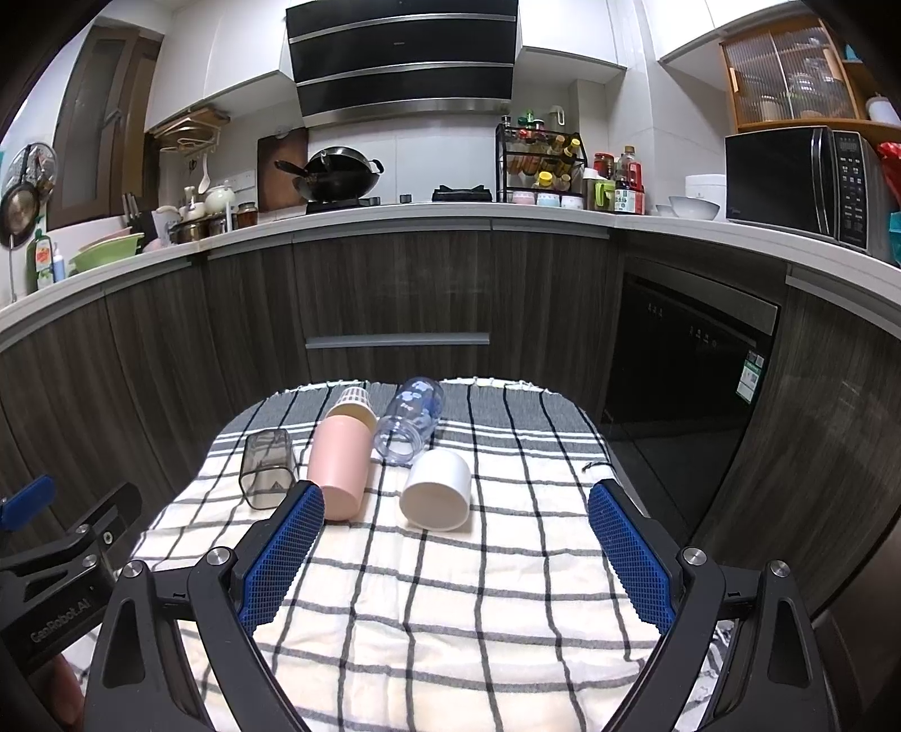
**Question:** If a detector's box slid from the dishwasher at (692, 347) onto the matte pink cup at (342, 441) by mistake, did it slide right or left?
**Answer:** Left

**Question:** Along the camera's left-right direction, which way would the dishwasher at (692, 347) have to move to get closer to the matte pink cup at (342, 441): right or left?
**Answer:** Left

